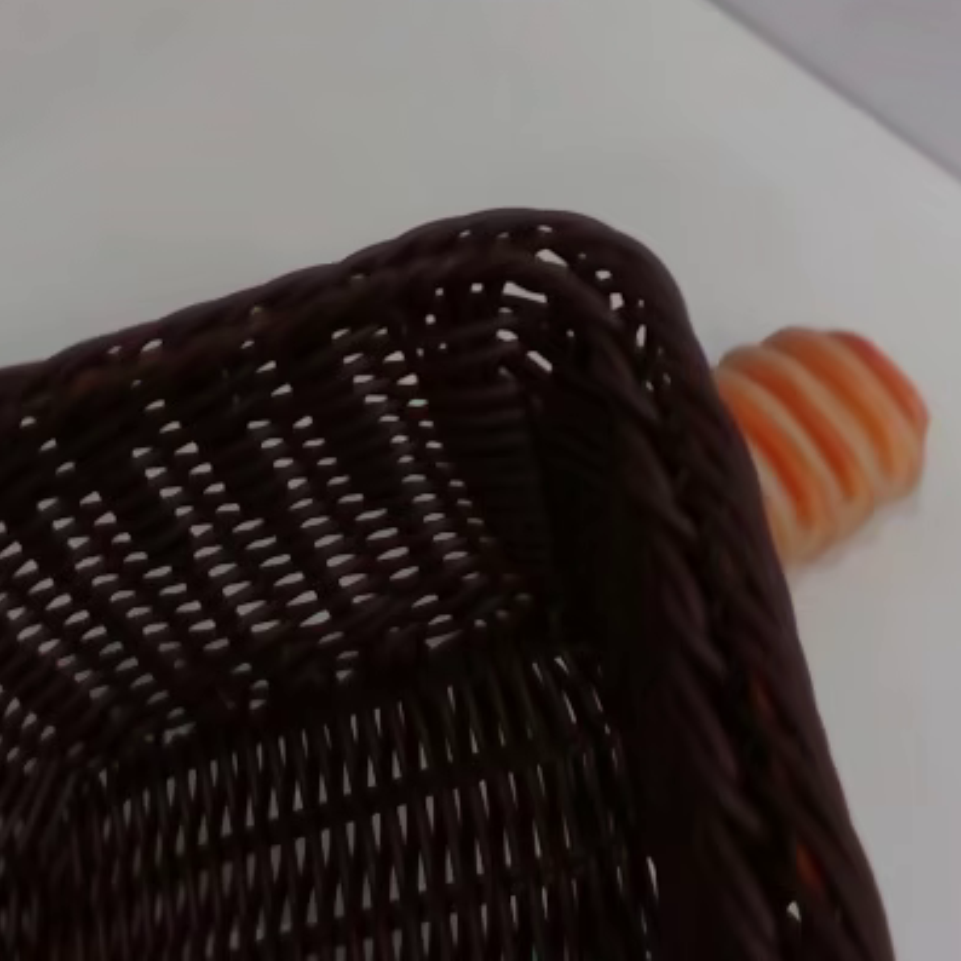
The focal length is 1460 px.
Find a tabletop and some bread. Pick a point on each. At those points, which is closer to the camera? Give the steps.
Tabletop: at (122, 66), depth ≈ 56.5 cm
Bread: at (819, 434), depth ≈ 39.6 cm
Comparison: 39.6 < 56.5
Closer: bread
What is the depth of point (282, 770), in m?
0.352
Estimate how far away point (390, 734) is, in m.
0.359
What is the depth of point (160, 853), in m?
0.339
